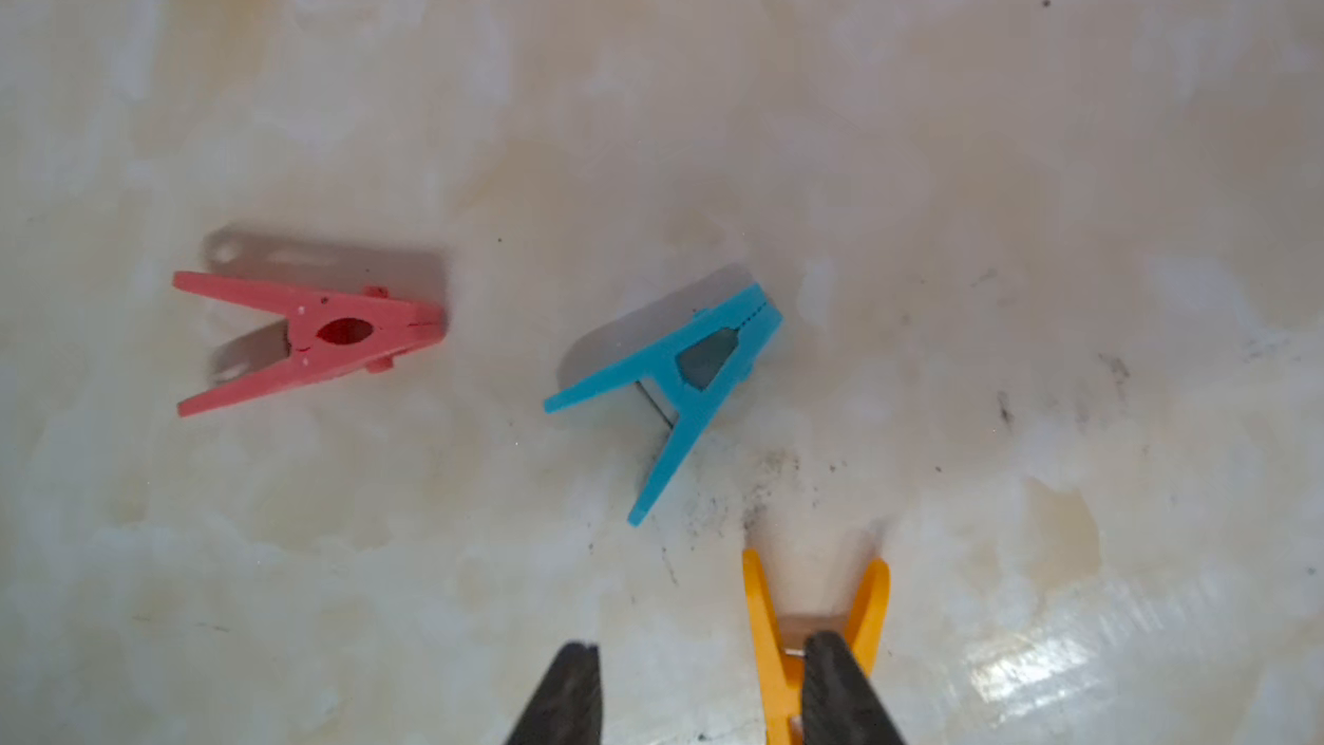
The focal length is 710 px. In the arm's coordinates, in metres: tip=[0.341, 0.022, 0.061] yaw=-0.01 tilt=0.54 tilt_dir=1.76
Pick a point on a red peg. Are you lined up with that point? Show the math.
Red peg: at (394, 329)
Spot straight below the gripper: (738, 564)
Error right in the picture ≈ -0.070 m
Error up in the picture ≈ 0.044 m
Picture right, in the arm's axes = (cos(yaw), sin(yaw)) = (cos(-0.01), sin(-0.01)) = (1.000, -0.010)
Picture up, in the arm's axes = (-sin(yaw), cos(yaw)) = (0.010, 1.000)
Move = error right × picture right + error up × picture up = -0.070 × (1.000, -0.010) + 0.044 × (0.010, 1.000) = (-0.070, 0.045) m
Goal = tip + move = (0.341, 0.022) + (-0.070, 0.045) = (0.271, 0.067) m
Distance to move = √((-0.070)² + 0.045²) = 0.083 m
Lined up (within 0.02 m)? 0.083 ≥ 0.02, so no
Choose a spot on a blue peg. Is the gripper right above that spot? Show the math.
Blue peg: at (742, 326)
Spot straight below the gripper: (738, 564)
Error right in the picture ≈ 0.001 m
Error up in the picture ≈ 0.046 m
Picture right, in the arm's axes = (cos(yaw), sin(yaw)) = (cos(-0.01), sin(-0.01)) = (1.000, -0.010)
Picture up, in the arm's axes = (-sin(yaw), cos(yaw)) = (0.010, 1.000)
Move = error right × picture right + error up × picture up = 0.001 × (1.000, -0.010) + 0.046 × (0.010, 1.000) = (0.001, 0.046) m
Goal = tip + move = (0.341, 0.022) + (0.001, 0.046) = (0.342, 0.068) m
Distance to move = √(0.001² + 0.046²) = 0.046 m
Lined up (within 0.02 m)? 0.046 ≥ 0.02, so no
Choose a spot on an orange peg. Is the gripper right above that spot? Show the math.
Orange peg: at (768, 655)
Spot straight below the gripper: (738, 564)
Error right in the picture ≈ 0.006 m
Error up in the picture ≈ -0.016 m
Picture right, in the arm's axes = (cos(yaw), sin(yaw)) = (cos(-0.01), sin(-0.01)) = (1.000, -0.010)
Picture up, in the arm's axes = (-sin(yaw), cos(yaw)) = (0.010, 1.000)
Move = error right × picture right + error up × picture up = 0.006 × (1.000, -0.010) + (-0.016) × (0.010, 1.000) = (0.006, -0.016) m
Goal = tip + move = (0.341, 0.022) + (0.006, -0.016) = (0.347, 0.006) m
Distance to move = √(0.006² + (-0.016)²) = 0.017 m
Lined up (within 0.02 m)? 0.017 < 0.02, so yes
